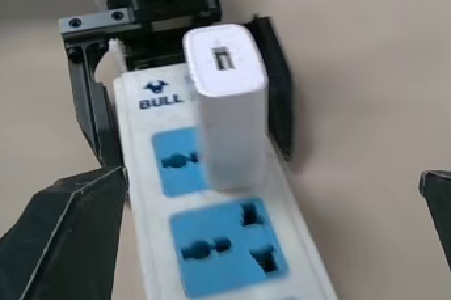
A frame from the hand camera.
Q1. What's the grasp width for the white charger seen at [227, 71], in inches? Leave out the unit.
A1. 0.9

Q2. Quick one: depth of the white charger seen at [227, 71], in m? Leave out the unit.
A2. 0.175

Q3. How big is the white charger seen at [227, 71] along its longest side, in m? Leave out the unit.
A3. 0.062

